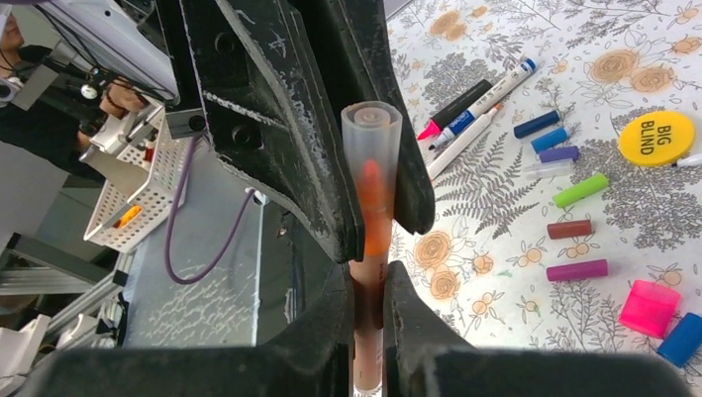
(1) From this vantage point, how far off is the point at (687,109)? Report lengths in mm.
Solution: Approximately 319 millimetres.
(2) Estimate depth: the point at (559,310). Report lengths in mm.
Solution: Close to 301 millimetres.
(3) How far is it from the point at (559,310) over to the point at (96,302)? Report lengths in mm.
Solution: That's roughly 846 millimetres.
